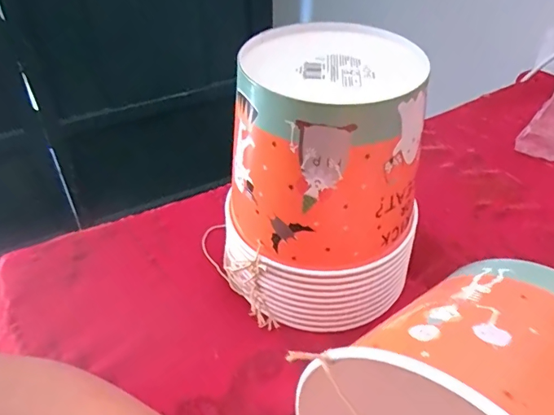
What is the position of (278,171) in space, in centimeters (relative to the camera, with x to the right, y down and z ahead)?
(0.1, -2.4, 31.5)

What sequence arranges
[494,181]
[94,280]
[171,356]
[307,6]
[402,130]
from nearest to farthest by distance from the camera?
1. [402,130]
2. [171,356]
3. [94,280]
4. [494,181]
5. [307,6]

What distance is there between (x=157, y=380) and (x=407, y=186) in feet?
0.790

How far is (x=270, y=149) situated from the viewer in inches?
12.28

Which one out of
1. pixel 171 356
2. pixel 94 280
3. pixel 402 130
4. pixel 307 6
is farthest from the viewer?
pixel 307 6

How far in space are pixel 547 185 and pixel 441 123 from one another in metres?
0.169

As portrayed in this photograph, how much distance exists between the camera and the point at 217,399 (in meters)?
0.352

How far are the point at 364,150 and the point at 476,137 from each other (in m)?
0.398

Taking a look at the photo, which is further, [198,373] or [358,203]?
[198,373]

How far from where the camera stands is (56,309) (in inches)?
16.48

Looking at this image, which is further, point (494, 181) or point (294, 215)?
point (494, 181)

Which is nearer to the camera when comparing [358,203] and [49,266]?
[358,203]

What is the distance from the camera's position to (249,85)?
315 millimetres

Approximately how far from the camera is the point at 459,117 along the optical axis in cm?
67.4

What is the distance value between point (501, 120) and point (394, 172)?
42.2 cm

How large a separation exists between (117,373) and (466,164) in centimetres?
45.4

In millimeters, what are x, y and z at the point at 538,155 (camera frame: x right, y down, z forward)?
(324, -65, 580)

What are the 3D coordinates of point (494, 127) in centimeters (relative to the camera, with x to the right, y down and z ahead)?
(30.0, -11.1, 64.6)

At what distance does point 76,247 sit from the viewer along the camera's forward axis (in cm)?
47.7

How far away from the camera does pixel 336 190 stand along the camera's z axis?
0.311 meters

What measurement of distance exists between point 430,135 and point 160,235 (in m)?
0.384

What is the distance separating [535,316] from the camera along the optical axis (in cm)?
23.5

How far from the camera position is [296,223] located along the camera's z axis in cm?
33.2
